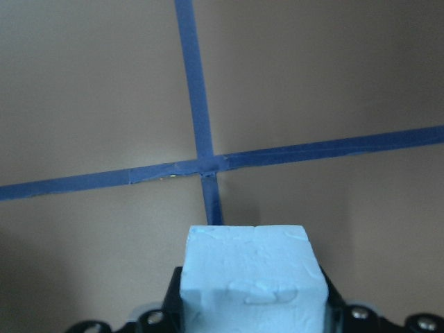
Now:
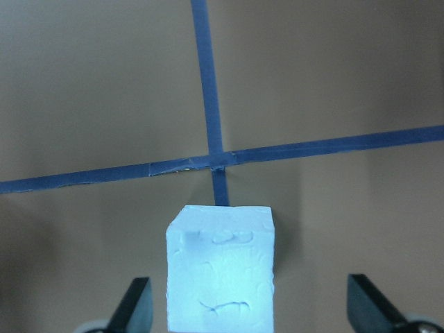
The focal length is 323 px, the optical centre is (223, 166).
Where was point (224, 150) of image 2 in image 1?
[215, 153]
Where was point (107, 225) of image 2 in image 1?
[84, 240]
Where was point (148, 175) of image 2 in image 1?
[128, 183]
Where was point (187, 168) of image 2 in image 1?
[173, 175]
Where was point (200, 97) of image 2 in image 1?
[186, 92]
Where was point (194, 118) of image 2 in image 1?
[180, 117]
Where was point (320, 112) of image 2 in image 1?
[326, 109]
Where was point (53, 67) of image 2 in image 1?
[15, 59]
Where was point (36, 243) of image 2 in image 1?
[5, 259]
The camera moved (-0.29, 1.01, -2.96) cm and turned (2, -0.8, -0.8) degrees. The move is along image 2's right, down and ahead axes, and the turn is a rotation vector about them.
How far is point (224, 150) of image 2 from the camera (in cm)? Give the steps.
Match in image 1: (215, 153)
Lens distortion: small
Without the rotation = (215, 153) rotated by (-2, 0.8, 0.8) degrees = (220, 164)
Parallax in y = 164 - 150 = 14 px
Pixels from centre = 164 - 166 = -2 px
Depth = (focal length · move down - pixels from centre · move ahead) / parallax = (323 · 1.01 - (-2) · (-2.96)) / 14 = (326.23 - 5.92) / 14 = 320.31 / 14 = 22.9 cm
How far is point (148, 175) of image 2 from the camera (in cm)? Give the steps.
Match in image 1: (128, 183)
Lens distortion: small
Without the rotation = (128, 183) rotated by (-2, 0.8, 0.8) degrees = (132, 193)
Parallax in y = 193 - 175 = 18 px
Pixels from centre = 193 - 166 = 27 px
Depth = (focal length · move down - pixels from centre · move ahead) / parallax = (323 · 1.01 - 27 · (-2.96)) / 18 = (326.23 - (-79.92)) / 18 = 406.15 / 18 = 22.6 cm
